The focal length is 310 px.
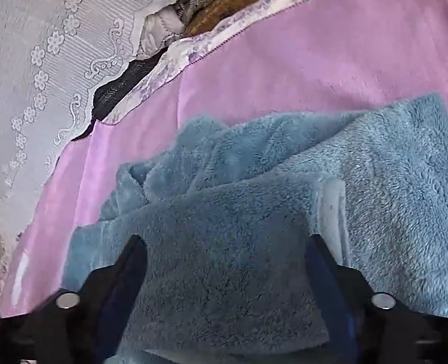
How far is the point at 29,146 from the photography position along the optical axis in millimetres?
697

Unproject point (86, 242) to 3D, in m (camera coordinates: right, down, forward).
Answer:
(-0.148, 0.067, 0.305)

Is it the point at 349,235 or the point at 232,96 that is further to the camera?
the point at 232,96

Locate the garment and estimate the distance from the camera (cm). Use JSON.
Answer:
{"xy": [399, 172], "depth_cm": 10.5}

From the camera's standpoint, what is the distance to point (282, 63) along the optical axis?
0.205 m

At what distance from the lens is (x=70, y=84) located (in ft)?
1.854

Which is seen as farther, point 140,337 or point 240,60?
point 240,60

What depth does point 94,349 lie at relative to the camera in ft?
0.212

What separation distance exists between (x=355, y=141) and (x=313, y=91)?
0.068m

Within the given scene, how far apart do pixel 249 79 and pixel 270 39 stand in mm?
37

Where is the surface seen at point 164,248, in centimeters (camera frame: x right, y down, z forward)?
(-3.9, 4.4, 19.4)

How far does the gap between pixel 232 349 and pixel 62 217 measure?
1.598ft

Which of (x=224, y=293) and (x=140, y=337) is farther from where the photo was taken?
(x=140, y=337)

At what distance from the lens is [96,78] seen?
0.557 m

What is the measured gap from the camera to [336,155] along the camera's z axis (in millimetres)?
128

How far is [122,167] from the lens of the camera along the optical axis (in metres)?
0.308

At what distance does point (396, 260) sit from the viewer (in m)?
0.096

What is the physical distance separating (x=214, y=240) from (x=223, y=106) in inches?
5.01
